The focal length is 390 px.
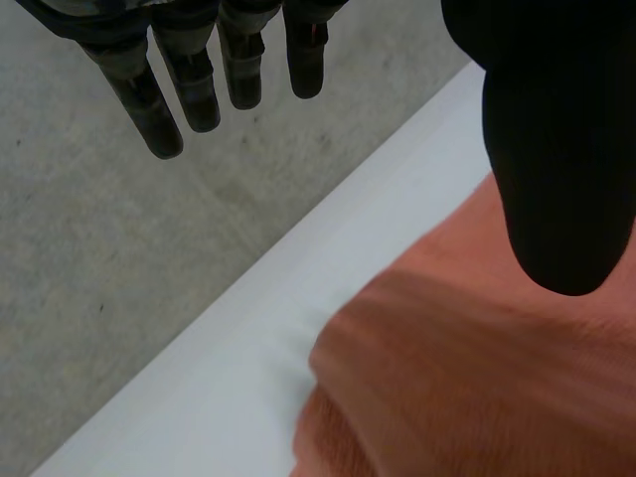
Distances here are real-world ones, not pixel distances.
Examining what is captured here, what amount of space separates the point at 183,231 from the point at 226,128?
167 mm

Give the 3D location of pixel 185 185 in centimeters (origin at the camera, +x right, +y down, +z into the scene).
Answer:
(-19.3, -8.2, 56.3)

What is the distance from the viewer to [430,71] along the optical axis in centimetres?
76.0

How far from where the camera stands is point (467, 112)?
0.508 m

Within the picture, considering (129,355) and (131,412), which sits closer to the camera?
(131,412)

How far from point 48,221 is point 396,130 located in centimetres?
56.9

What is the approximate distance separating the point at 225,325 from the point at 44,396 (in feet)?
0.854

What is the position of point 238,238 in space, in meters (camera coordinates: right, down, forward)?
(-0.122, -0.006, 0.598)

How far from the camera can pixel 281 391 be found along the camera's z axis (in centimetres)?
26.7

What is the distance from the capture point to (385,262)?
0.317 meters

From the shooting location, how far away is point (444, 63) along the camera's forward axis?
30.57 inches

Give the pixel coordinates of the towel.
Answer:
[477,378]

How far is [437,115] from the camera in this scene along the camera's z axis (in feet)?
1.984

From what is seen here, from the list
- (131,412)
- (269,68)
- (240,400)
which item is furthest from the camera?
(269,68)

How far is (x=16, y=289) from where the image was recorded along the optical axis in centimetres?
47.6

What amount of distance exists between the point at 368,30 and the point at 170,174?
437mm

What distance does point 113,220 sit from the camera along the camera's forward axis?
1.715ft

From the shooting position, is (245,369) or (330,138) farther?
(330,138)
